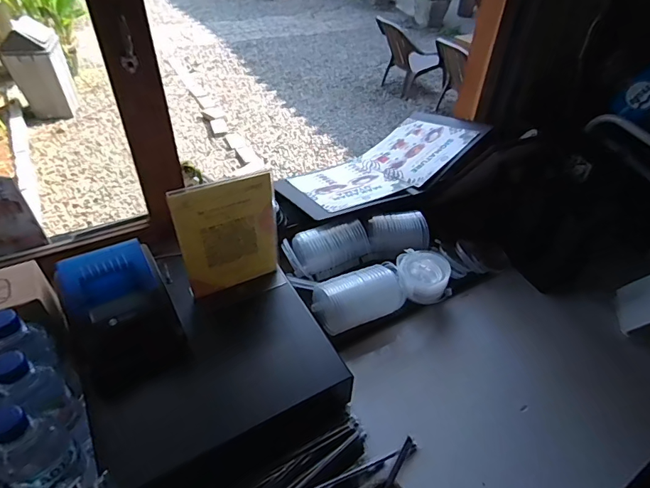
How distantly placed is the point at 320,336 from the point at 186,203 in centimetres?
28.1

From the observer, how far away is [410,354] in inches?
28.84

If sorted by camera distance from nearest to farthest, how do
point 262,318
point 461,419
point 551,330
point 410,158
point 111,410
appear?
point 111,410 → point 461,419 → point 262,318 → point 551,330 → point 410,158

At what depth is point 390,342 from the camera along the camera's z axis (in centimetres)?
76.2

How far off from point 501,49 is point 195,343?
0.865m

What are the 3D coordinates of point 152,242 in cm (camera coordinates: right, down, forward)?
(-33.5, -0.2, 86.6)

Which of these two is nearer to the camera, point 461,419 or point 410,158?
point 461,419

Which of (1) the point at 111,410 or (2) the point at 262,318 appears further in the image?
(2) the point at 262,318

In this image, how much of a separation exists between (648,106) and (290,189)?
824 millimetres

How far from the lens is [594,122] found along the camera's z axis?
97.4cm

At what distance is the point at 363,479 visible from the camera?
589 millimetres

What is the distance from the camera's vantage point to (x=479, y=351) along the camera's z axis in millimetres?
738

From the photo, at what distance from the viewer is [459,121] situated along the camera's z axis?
1068 mm

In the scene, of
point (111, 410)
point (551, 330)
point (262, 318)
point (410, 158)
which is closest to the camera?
point (111, 410)

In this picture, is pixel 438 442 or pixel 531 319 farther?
pixel 531 319

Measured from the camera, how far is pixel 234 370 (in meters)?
0.662

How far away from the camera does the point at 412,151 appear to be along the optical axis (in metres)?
1.075

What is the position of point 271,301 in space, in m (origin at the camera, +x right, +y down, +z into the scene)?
(-0.091, 0.100, 0.755)

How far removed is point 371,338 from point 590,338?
44.1cm

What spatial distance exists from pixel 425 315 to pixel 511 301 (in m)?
0.191

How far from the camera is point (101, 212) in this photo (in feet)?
8.478

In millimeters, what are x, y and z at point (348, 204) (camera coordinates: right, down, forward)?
(52, -85, 914)

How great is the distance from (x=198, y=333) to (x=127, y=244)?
17.2cm
